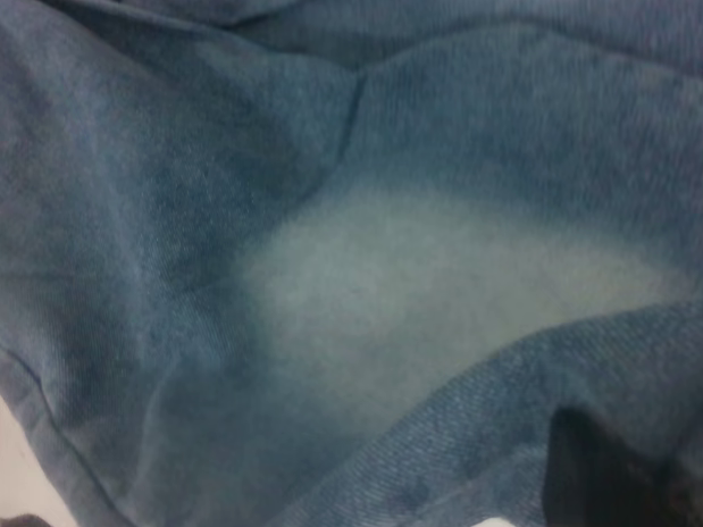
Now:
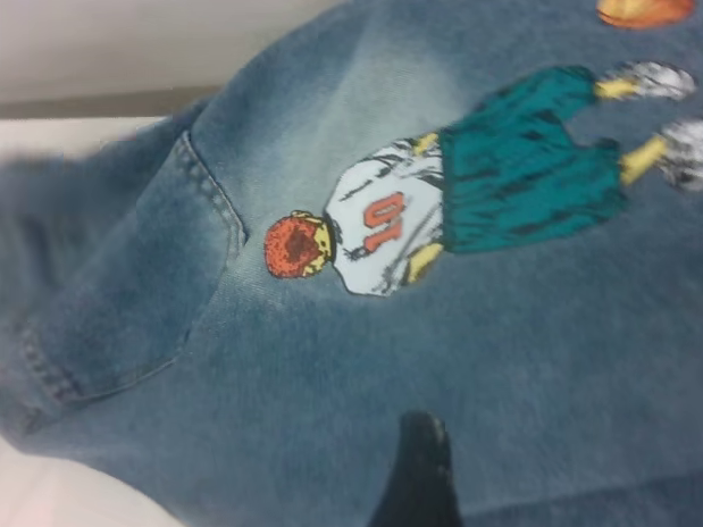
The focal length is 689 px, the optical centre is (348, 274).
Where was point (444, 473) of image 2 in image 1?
on the gripper
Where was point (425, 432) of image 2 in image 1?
on the gripper
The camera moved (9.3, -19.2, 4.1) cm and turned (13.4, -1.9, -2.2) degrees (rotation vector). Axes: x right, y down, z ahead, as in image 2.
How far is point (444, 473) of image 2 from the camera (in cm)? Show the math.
In image 1: it moves with the camera, so can't triangulate
Depth by eye ≈ 10.1 cm
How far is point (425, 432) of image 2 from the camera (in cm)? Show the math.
In image 1: it moves with the camera, so can't triangulate
Depth by eye ≈ 11.4 cm
